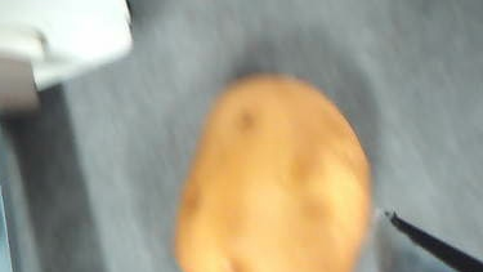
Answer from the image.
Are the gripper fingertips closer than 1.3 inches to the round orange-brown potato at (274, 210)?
No
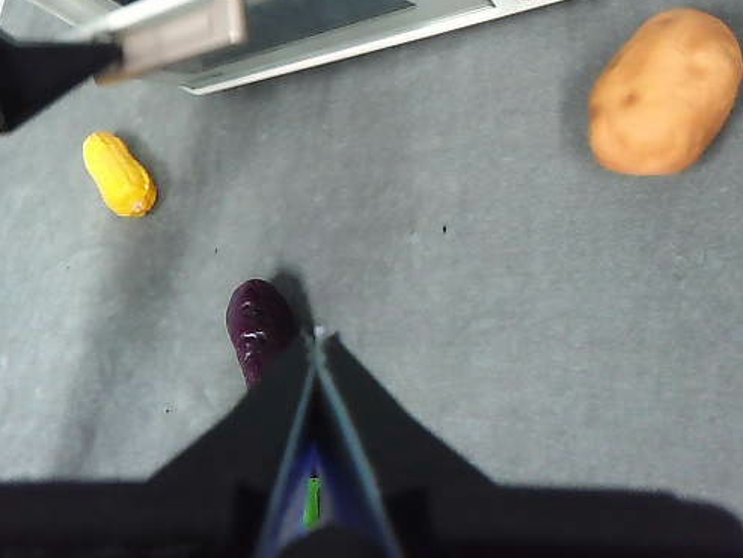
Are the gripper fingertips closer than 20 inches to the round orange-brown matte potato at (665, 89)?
Yes
